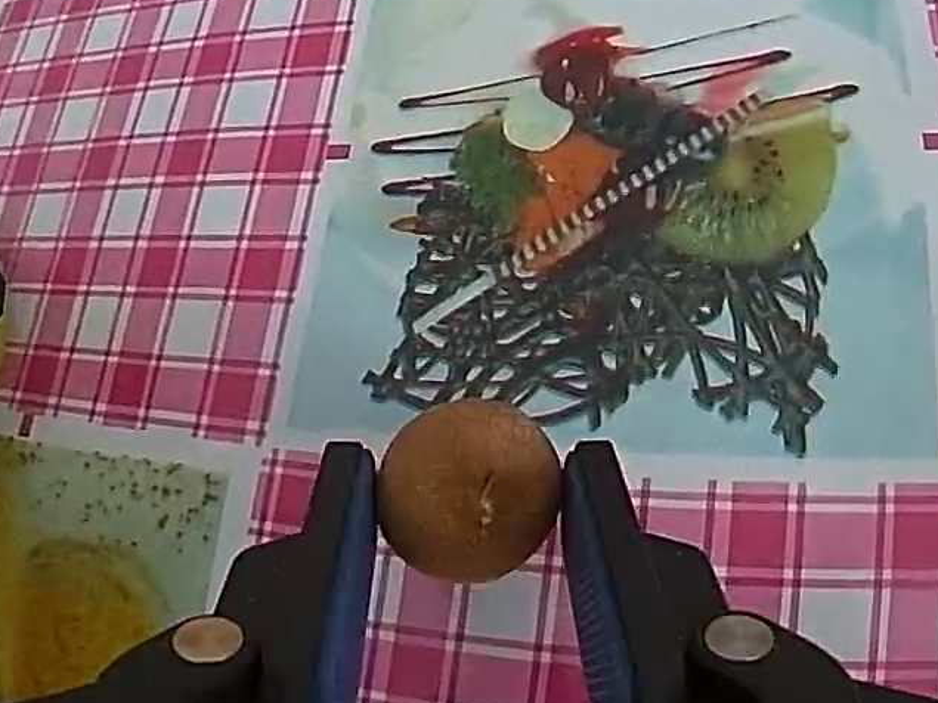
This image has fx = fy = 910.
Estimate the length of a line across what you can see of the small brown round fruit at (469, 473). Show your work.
Real size ≈ 2.5 cm
Edges: (469, 400), (469, 582)
Apparent size = 582 − 400 = 182 px
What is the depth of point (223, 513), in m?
0.159
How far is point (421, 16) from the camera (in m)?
0.197
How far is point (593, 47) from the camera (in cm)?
18.0
